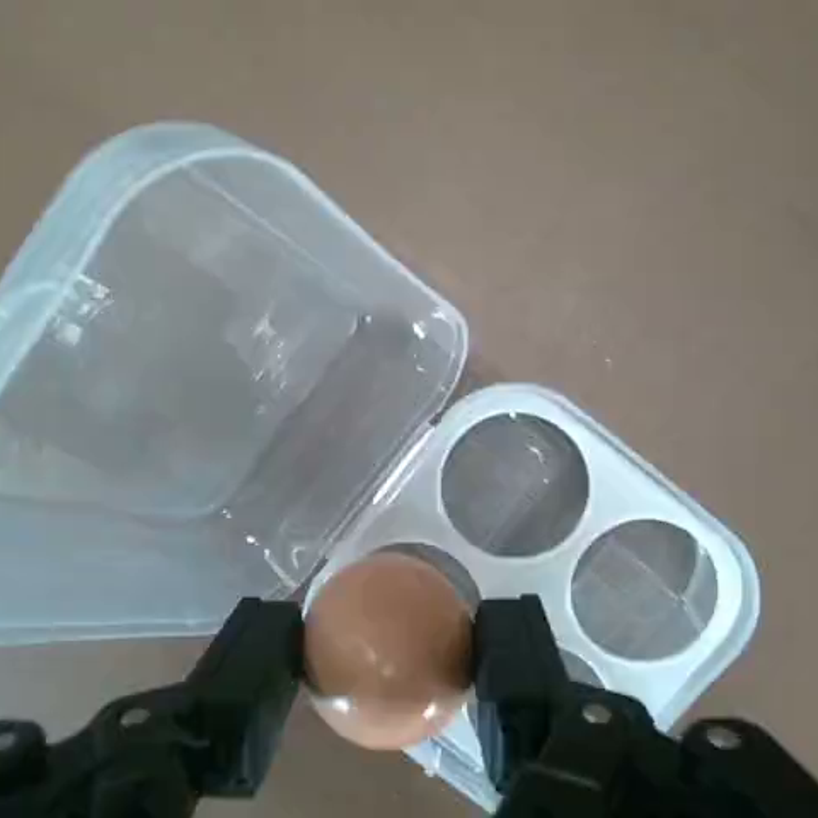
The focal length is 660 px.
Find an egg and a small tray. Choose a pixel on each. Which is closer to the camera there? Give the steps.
Egg: pixel (384, 651), depth ≈ 12.6 cm
Small tray: pixel (716, 563), depth ≈ 18.0 cm
Comparison: 12.6 < 18.0
Answer: egg
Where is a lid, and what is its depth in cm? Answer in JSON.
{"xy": [174, 391], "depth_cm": 14.9}
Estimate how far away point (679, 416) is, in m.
0.21
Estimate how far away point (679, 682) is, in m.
0.18
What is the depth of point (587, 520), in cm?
18.1
